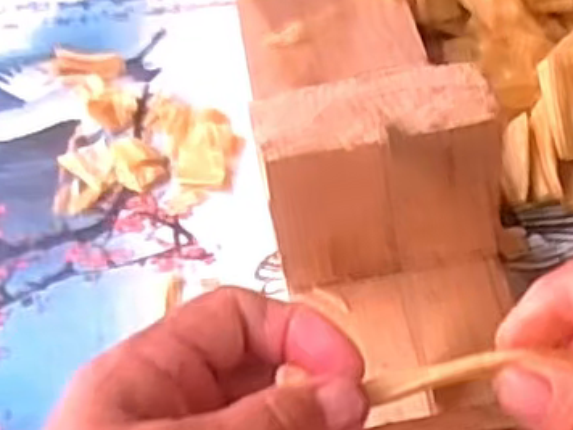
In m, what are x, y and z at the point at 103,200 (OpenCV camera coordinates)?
(-0.084, -0.006, 0.467)

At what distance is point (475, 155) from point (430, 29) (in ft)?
0.570

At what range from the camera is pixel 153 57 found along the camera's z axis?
533mm

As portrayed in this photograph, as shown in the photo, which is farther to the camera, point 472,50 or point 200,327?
point 472,50

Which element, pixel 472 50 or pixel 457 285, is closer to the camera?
pixel 457 285

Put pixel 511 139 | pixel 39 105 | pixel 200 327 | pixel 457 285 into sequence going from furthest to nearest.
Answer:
1. pixel 39 105
2. pixel 511 139
3. pixel 457 285
4. pixel 200 327

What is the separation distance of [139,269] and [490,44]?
0.207 m

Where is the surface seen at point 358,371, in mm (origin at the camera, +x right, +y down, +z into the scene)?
(20, 45, 277)

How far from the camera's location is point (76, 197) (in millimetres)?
470

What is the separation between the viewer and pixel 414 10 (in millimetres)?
488

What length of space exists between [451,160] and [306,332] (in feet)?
0.292

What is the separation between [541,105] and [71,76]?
0.244 meters

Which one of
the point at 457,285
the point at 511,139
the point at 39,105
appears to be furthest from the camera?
the point at 39,105

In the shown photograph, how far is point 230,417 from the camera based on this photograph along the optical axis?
9.71 inches

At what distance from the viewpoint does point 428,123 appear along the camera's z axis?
32.2 cm

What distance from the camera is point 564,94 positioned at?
1.452 ft

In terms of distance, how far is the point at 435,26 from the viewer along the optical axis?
0.493m

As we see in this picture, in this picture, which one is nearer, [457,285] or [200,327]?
[200,327]

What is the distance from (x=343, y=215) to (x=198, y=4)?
25.2cm

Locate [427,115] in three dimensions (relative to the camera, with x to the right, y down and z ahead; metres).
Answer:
(0.047, -0.033, 0.325)

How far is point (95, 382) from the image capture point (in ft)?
0.840

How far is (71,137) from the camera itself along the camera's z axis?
19.51 inches

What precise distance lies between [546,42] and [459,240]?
6.68 inches
